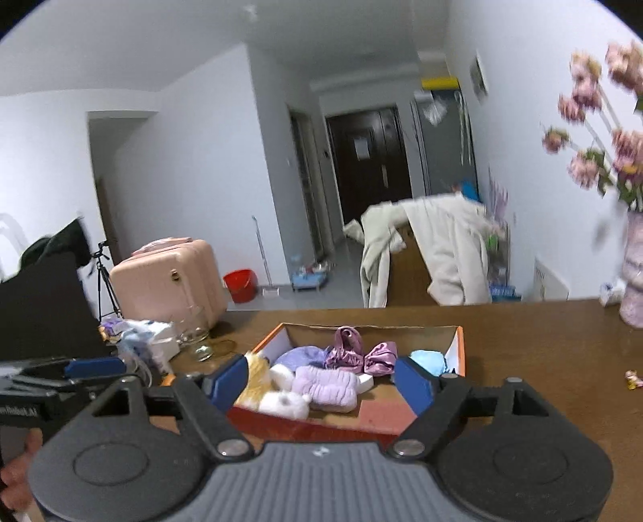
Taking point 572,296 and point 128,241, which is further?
point 128,241

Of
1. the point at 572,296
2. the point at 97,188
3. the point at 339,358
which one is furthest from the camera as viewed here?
the point at 97,188

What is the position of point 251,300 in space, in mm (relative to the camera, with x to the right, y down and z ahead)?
(-743, 102, 3071)

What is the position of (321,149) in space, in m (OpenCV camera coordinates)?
(-0.019, -2.122, 4.157)

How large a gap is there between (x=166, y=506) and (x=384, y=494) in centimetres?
3.7

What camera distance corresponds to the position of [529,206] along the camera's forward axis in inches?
49.25

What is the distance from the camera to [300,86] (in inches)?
137.21

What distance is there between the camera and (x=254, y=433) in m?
0.377

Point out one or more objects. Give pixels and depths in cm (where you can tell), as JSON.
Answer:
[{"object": "purple satin bow", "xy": [358, 357], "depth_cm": 45.9}, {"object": "white plush", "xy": [285, 403], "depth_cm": 36.6}, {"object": "yellow plush", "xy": [252, 385]}, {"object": "folded lilac towel", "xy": [326, 385], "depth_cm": 40.7}, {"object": "red cardboard box", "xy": [321, 427], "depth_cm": 31.2}, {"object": "pink suitcase", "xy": [168, 281], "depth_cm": 65.6}]

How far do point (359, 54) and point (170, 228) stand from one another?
10.663ft

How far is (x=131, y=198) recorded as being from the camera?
3253 millimetres

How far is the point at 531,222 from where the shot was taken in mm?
1268

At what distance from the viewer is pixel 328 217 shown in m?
4.320

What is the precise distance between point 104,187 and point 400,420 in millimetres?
4758

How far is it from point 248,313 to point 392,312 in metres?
0.399

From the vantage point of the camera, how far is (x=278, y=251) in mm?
2974

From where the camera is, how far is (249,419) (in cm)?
36.0
